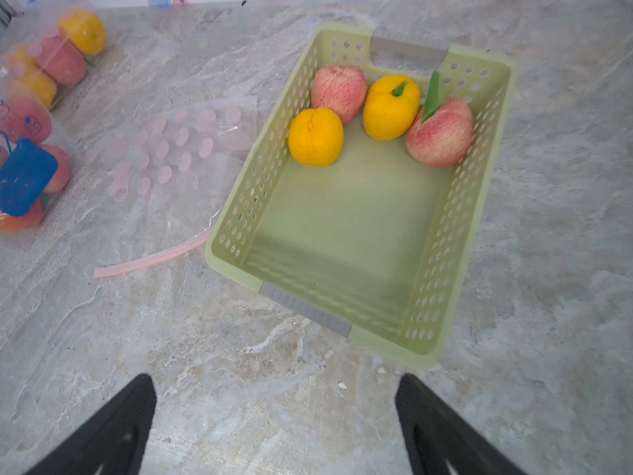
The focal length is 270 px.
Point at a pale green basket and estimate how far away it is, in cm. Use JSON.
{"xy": [227, 230], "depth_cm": 27.3}
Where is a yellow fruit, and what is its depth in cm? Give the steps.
Position in the image: (392, 106)
Endpoints: (366, 100), (416, 115)
Size in the image = √((416 − 366)² + (115 − 100)²) = 52 px
True size ≈ 6.0 cm
Depth = focal length × true size ÷ size in the image = 270 × 6.0 ÷ 52 = 31.2 cm
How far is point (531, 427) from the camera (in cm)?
24.7
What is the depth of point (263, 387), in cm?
28.9
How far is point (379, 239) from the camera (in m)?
0.319
